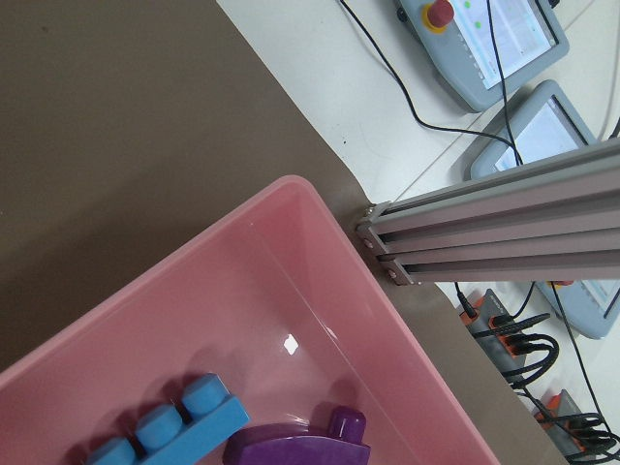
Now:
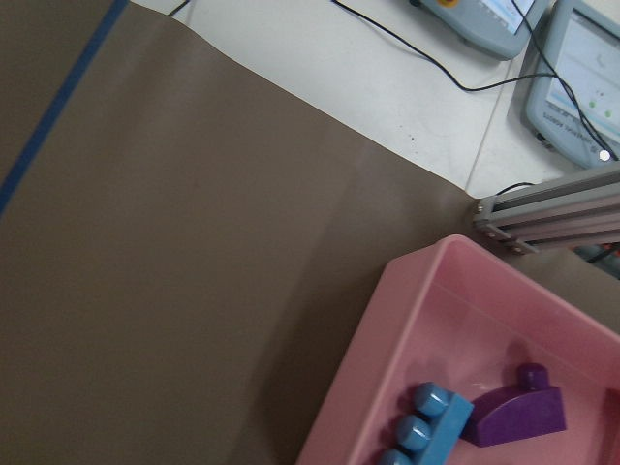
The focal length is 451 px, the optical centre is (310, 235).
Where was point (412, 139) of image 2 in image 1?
[344, 142]
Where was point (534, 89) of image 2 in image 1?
[487, 149]
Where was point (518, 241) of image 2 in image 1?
[396, 262]
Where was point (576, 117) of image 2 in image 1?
hidden
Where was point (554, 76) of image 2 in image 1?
[511, 146]
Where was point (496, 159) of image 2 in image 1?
hidden
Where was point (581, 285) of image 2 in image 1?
[451, 353]
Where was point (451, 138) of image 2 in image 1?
[386, 160]
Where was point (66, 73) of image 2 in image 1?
out of view
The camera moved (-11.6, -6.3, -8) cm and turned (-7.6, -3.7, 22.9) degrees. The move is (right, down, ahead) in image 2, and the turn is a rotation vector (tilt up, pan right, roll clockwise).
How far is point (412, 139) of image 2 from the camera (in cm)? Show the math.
In image 1: (344, 142)
Lens distortion: small
Without the rotation = (344, 142) rotated by (7.6, 3.7, -22.9) degrees = (322, 66)
Shift in x = 322 − 412 = -90 px
Pixels from centre = 322 − 310 = 12 px
Depth = (focal length × move right − pixels from centre × move ahead) ÷ shift = (451 × (-11.6) − 12 × (-8)) ÷ (-90) = (-5231.6 − (-96)) ÷ (-90) = -5135.6 ÷ (-90) = 57.1 cm
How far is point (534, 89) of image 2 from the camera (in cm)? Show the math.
In image 1: (487, 149)
Lens distortion: small
Without the rotation = (487, 149) rotated by (7.6, 3.7, -22.9) degrees = (466, 10)
Shift in y = 10 − 89 = -79 px
Pixels from centre = 10 − 235 = -225 px
Depth = (focal length × move down − pixels from centre × move ahead) ÷ shift = (451 × (-6.3) − (-225) × (-8)) ÷ (-79) = (-2841.3 − 1800) ÷ (-79) = -4641.3 ÷ (-79) = 58.8 cm
